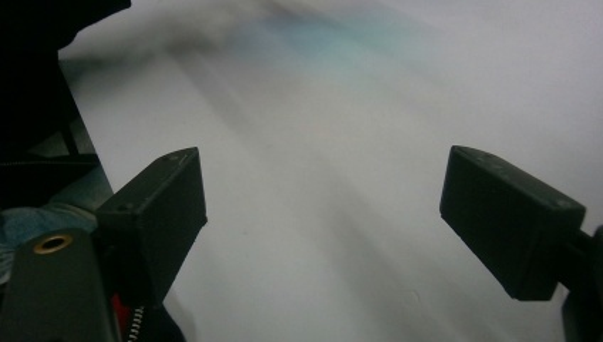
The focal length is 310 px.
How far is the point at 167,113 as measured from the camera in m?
0.25

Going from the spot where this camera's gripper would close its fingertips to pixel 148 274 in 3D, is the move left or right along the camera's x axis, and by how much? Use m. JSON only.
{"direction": "left", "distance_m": 0.043}

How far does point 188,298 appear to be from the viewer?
16.3cm

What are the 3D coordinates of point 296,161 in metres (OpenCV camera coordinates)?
(-0.003, -0.006, 0.197)

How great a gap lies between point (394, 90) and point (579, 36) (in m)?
0.12

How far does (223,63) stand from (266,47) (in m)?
0.04

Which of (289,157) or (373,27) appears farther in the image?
(373,27)

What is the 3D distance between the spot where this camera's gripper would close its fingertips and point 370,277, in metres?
0.06

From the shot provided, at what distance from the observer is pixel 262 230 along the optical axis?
6.92 inches

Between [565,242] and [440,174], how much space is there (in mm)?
104

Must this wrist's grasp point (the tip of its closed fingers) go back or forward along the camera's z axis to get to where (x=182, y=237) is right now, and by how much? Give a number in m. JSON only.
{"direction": "back", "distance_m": 0.028}

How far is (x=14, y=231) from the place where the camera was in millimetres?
221

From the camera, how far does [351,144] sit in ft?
0.64

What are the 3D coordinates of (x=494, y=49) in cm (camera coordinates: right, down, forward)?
(13.3, -8.4, 21.2)

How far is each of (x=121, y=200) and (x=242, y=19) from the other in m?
0.28

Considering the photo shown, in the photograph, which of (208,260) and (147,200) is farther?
(208,260)

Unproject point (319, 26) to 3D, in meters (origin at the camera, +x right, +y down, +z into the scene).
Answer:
(0.016, -0.127, 0.271)

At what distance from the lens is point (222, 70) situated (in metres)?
0.27

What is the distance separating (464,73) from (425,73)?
0.079ft

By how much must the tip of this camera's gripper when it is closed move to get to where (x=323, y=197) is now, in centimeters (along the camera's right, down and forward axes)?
(0.4, 0.9, 6.6)

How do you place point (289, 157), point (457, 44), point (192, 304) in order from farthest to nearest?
1. point (457, 44)
2. point (289, 157)
3. point (192, 304)

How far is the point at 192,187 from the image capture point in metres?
0.09

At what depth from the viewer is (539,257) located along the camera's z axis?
0.07 metres

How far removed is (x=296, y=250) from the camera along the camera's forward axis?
0.17 meters

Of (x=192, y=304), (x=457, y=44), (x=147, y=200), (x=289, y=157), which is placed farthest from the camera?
(x=457, y=44)

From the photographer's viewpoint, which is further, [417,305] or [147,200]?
[417,305]

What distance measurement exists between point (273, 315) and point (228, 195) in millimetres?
77
